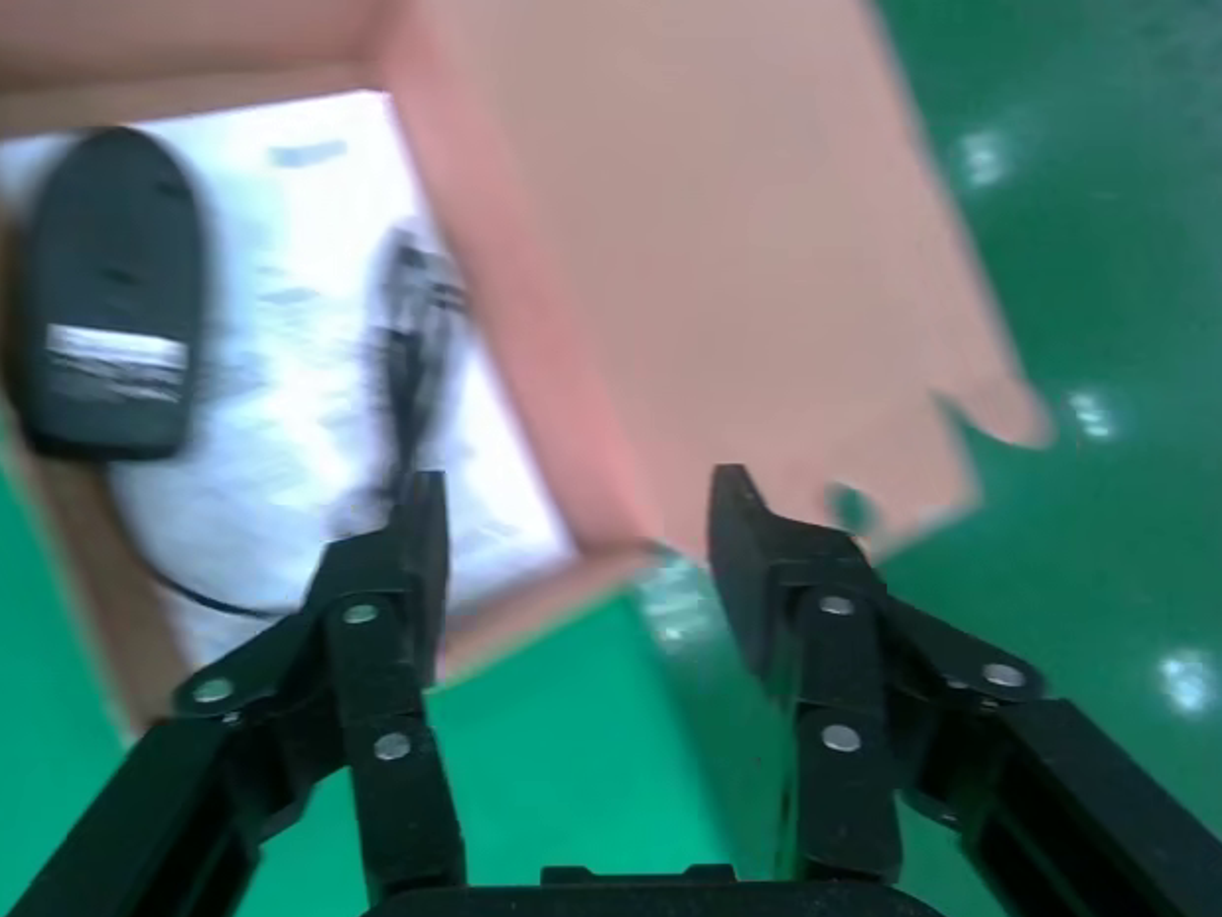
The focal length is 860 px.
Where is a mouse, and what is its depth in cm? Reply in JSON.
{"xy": [109, 292], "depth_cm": 28.4}
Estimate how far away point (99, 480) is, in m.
0.292
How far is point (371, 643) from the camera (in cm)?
11.0
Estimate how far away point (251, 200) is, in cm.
34.1
